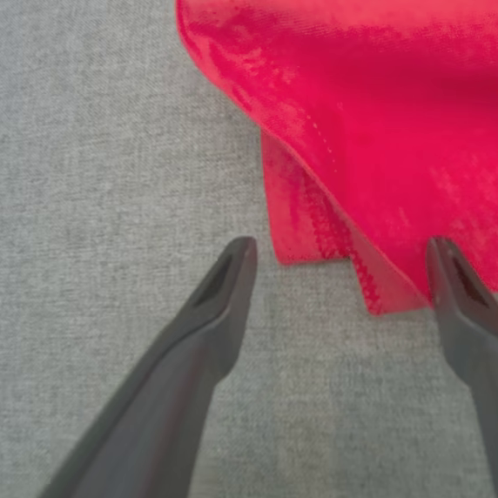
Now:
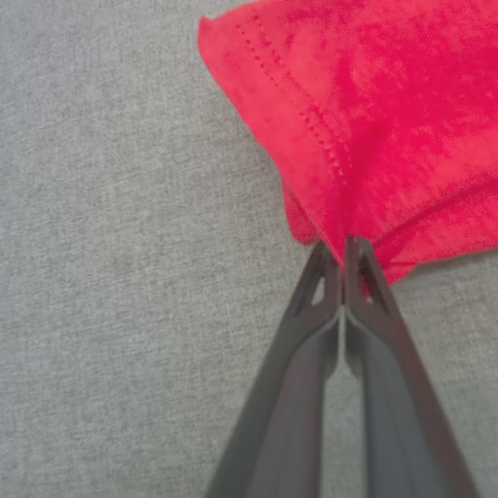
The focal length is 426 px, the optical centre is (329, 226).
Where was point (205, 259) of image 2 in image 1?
[161, 248]
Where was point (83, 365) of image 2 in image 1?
[19, 339]
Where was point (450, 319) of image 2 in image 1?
[415, 360]
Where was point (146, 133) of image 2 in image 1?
[122, 97]
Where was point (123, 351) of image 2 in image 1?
[62, 331]
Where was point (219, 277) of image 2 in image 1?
[174, 270]
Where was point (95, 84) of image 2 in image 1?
[77, 32]
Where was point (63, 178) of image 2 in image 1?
[28, 131]
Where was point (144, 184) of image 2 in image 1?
[111, 153]
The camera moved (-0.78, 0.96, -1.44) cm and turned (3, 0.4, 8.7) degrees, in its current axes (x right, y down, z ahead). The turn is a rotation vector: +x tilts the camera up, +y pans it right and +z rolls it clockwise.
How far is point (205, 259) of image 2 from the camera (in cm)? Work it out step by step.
In image 1: (161, 248)
Lens distortion: small
With the camera's turn undone = (161, 248) rotated by (-3, -0.4, -8.7) degrees = (164, 296)
Shift in x = 164 - 205 = -41 px
Pixels from centre = 164 - 329 = -165 px
Depth = (focal length × move right - pixels from centre × move ahead) / shift = (426 × (-0.78) - (-165) × (-1.44)) / (-41) = (-332.28 - 237.6) / (-41) = -569.88 / (-41) = 13.9 cm
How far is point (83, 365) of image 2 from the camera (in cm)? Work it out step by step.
In image 1: (19, 339)
Lens distortion: too large to triangulate
Depth by eye ≈ 14.3 cm
